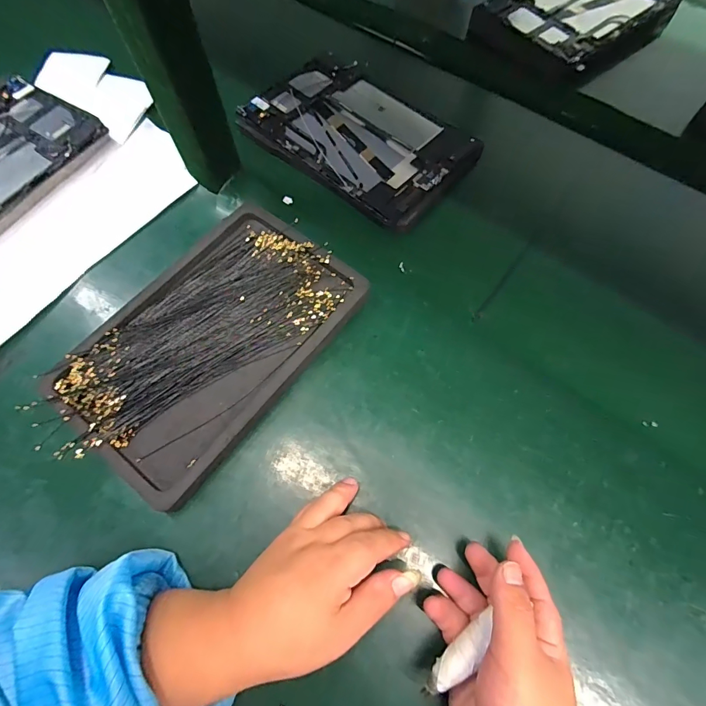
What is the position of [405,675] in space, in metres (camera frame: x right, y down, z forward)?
(0.035, 0.216, 0.262)

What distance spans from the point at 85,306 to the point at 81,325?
0.019 meters

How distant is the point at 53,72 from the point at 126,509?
522 millimetres

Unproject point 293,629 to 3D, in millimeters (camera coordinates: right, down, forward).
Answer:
(-33, 155, 219)

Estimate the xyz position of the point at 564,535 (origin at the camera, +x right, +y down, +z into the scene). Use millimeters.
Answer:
(157, 136, 293)

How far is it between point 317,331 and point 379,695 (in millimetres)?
263

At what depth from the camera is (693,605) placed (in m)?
0.276

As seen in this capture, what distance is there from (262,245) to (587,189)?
0.625 m

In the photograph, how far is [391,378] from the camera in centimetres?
34.3

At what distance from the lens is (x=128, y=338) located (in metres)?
0.334

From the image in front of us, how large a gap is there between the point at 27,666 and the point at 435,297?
1.208 feet

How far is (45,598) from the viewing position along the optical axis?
0.714 feet

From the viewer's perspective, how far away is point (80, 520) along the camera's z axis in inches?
11.64

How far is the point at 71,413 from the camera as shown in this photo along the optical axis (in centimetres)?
30.3

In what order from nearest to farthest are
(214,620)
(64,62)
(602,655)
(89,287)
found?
(214,620) < (602,655) < (89,287) < (64,62)

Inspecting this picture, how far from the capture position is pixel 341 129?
1.465 ft

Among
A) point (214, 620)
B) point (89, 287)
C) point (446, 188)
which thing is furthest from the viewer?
point (446, 188)

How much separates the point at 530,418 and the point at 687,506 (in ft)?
0.416

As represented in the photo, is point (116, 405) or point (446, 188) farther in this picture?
point (446, 188)

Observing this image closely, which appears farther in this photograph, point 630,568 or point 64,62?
point 64,62

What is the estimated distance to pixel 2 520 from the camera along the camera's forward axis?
0.971 feet

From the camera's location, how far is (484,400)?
1.096ft

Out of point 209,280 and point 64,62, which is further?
point 64,62
